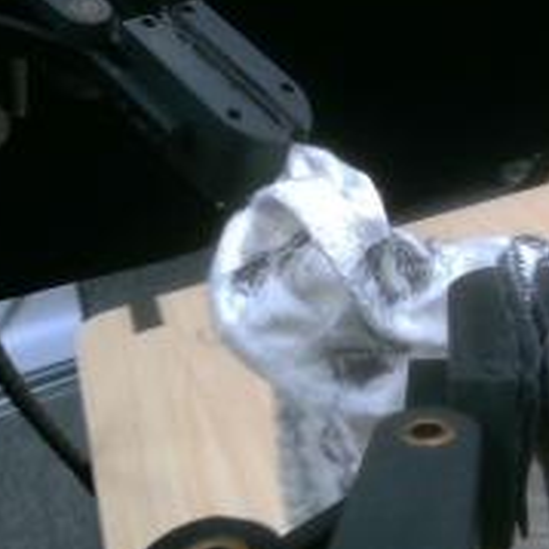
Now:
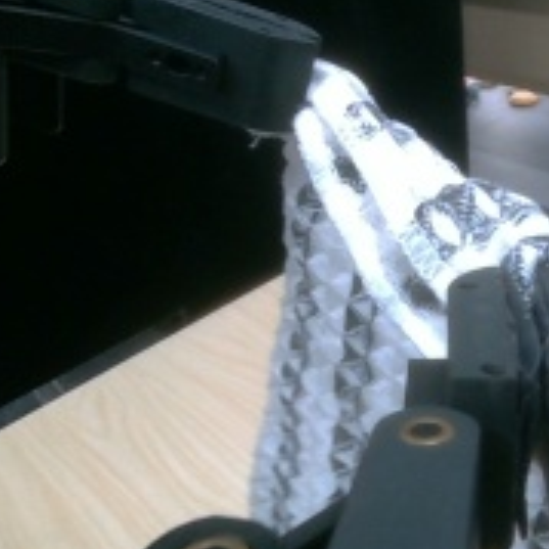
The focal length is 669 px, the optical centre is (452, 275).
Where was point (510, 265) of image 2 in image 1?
moved
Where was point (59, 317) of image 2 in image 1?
hidden
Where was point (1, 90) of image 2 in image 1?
moved
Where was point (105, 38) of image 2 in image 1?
moved
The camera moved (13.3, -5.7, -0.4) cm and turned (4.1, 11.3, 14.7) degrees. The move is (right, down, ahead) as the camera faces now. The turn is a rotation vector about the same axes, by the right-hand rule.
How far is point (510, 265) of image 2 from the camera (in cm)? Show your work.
Match in image 1: it moved, so can't triangulate
Estimated depth ≈ 11.5 cm
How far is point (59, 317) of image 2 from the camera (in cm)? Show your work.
Match in image 1: hidden, so can't triangulate
Estimated depth ≈ 110.4 cm
